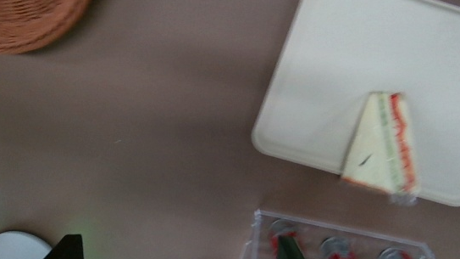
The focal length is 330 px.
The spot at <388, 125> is 49mm above the table.
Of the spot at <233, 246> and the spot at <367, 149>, the spot at <233, 246> is lower.
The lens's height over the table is 463mm.
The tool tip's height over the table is 340mm.
